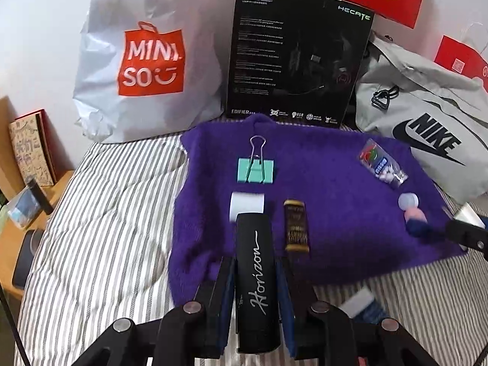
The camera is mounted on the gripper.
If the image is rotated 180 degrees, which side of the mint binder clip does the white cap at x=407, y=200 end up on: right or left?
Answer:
Left.
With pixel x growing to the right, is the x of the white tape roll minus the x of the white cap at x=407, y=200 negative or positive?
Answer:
Negative.
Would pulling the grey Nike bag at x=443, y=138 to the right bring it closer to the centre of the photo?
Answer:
No.
